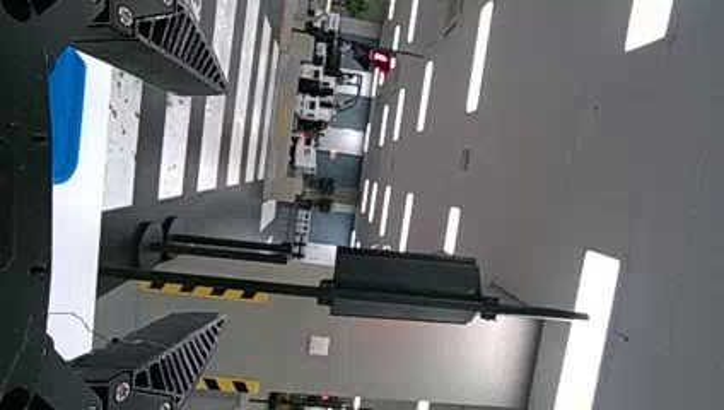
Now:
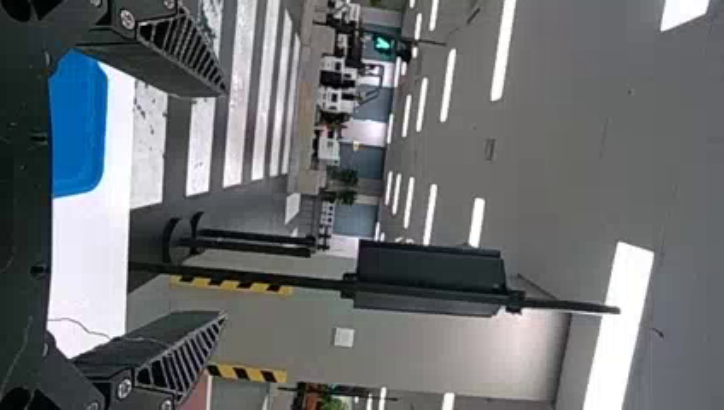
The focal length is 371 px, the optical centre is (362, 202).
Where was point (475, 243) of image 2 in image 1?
[450, 250]
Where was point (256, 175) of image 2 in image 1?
[232, 180]
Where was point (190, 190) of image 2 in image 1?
[162, 193]
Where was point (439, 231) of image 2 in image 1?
[415, 239]
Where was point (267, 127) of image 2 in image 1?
[243, 132]
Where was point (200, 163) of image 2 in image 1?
[174, 165]
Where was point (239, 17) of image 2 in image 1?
[218, 21]
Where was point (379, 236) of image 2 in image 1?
[355, 244]
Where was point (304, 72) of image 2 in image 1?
[283, 79]
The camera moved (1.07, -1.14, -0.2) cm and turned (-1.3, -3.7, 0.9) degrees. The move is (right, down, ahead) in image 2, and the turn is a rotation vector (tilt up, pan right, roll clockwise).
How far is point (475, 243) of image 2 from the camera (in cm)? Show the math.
In image 1: (450, 250)
Lens distortion: small
Without the rotation = (450, 250) rotated by (1.3, 3.7, -0.9) degrees = (476, 241)
Parallax in y = 241 - 243 = -2 px, too small to triangulate
Estimated depth ≈ 441.6 cm
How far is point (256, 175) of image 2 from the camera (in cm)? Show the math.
In image 1: (232, 180)
Lens distortion: small
Without the rotation = (232, 180) rotated by (1.3, 3.7, -0.9) degrees = (258, 174)
Parallax in x = 258 - 256 = 2 px, too small to triangulate
Estimated depth ≈ 412.7 cm
